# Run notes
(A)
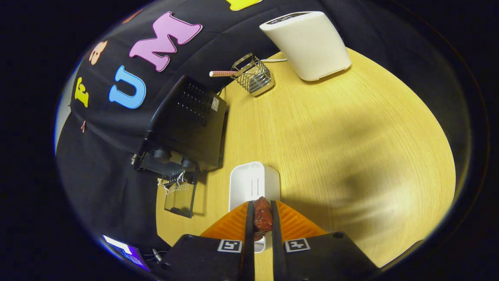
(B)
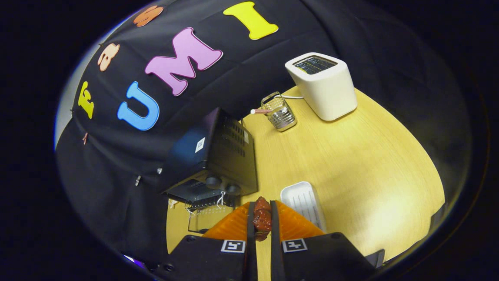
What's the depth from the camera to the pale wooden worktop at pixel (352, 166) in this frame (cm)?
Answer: 24.1
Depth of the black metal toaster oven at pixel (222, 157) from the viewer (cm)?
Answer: 32.0
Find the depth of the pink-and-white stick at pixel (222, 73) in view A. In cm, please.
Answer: 30.3
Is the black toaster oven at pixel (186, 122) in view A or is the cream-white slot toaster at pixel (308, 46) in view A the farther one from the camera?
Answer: black toaster oven
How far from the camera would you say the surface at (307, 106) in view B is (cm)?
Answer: 45.0
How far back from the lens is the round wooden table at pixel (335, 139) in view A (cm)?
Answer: 18.4
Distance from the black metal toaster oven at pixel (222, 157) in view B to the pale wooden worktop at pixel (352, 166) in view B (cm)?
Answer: 29.3
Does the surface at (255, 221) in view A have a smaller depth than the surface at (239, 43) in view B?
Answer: Yes
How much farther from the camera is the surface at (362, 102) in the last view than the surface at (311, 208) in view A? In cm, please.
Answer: 14.0
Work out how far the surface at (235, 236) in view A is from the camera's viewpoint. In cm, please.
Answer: 7.5
